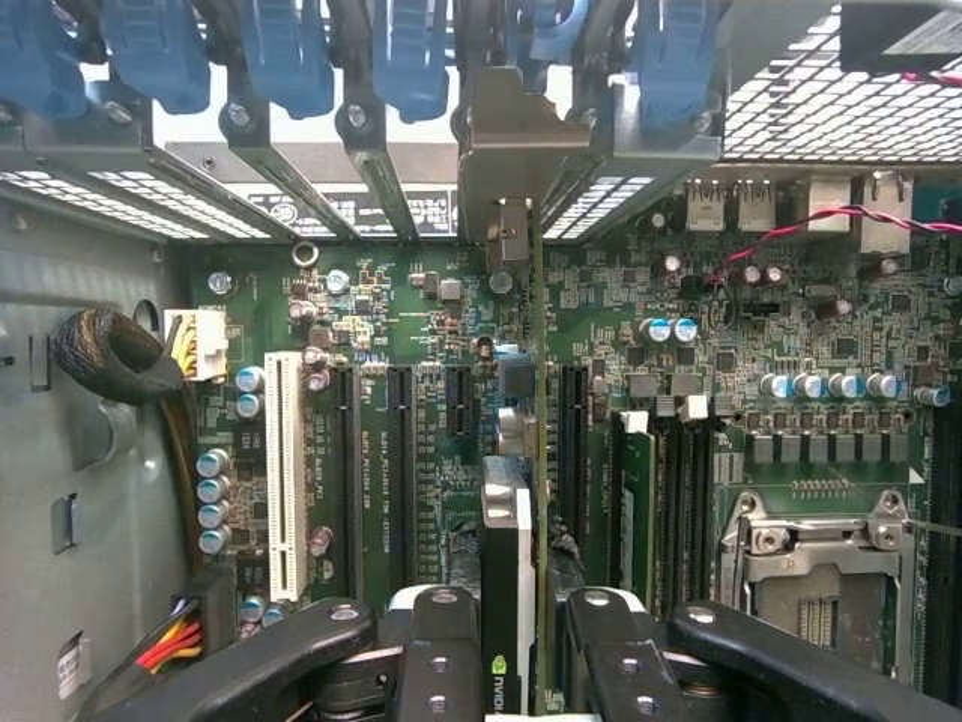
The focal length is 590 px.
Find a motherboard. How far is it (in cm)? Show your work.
Location: (740, 420)
Edges: (199, 399), (930, 451)
Apparent size = √((930 - 199)² + (451 - 399)²) = 733 px
Real size ≈ 27.3 cm
Depth = focal length × real size / apparent size = 590 × 27.3 / 733 = 22.0 cm
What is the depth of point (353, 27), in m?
0.094
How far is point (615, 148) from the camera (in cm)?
10.6
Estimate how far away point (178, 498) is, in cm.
21.1
